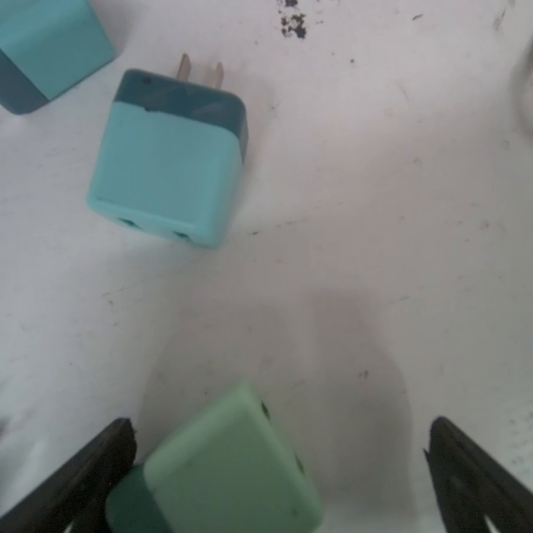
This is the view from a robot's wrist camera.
**Hooking the teal plug at (175, 137) and towing it leftward across the picture would take it which way, away from the centre or toward the centre?
A. away from the centre
B. toward the centre**
A. away from the centre

**If someone pokes the right side of the blue plug at (27, 47) from the camera's perspective, does it slide farther or closer with respect to the teal plug at (175, 137)?
A. closer
B. farther**
B. farther

**Assuming x increases rightward, does the blue plug at (27, 47) have a smaller x-coordinate than the image's centre pixel?
A. no
B. yes**
B. yes

